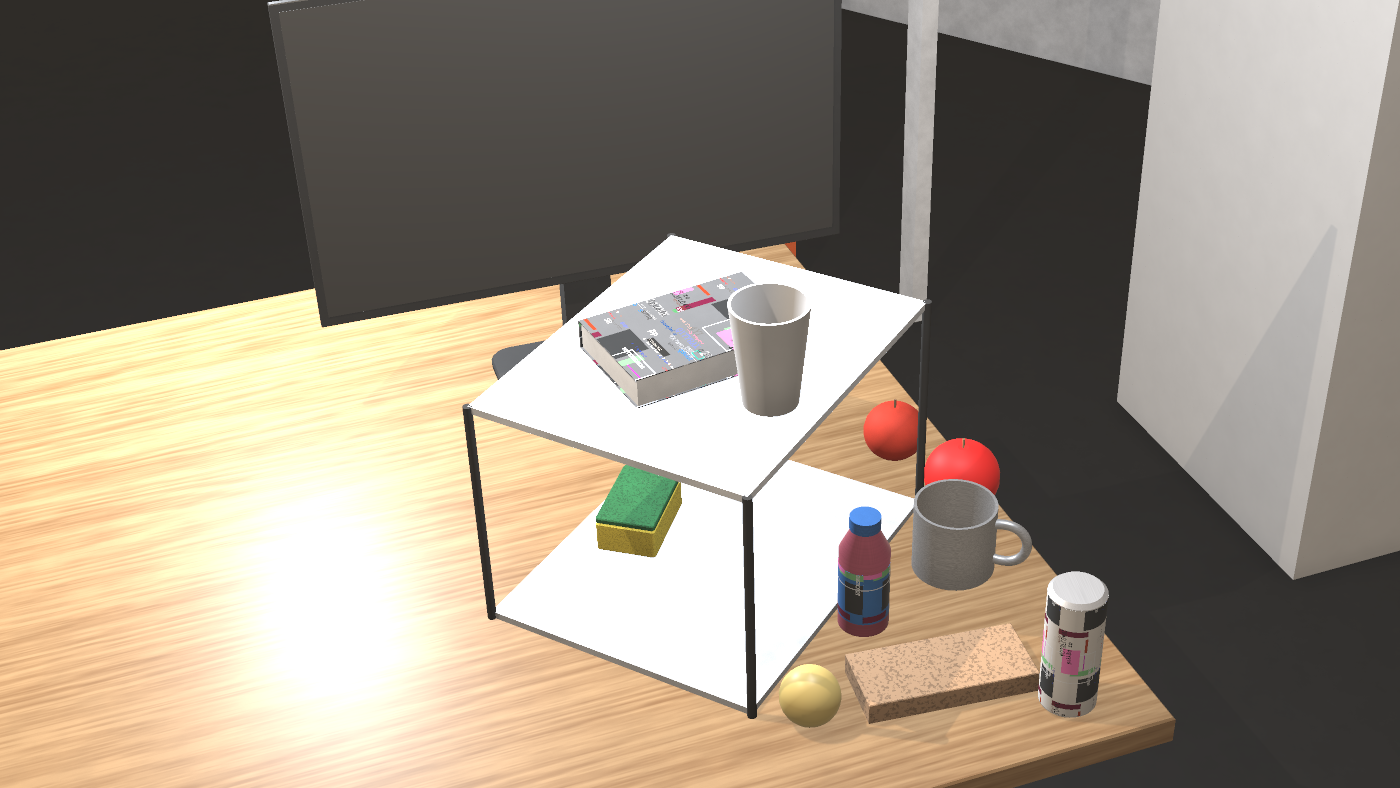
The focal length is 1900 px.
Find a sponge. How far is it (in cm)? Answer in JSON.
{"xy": [638, 512], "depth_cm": 192.3}
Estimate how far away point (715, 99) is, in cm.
207.1
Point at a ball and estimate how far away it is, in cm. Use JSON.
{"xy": [810, 695], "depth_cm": 169.2}
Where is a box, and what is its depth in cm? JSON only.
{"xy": [941, 673], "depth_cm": 174.7}
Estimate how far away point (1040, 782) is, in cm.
280.2
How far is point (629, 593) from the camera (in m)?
1.880
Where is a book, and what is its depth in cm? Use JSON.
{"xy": [666, 341], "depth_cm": 175.4}
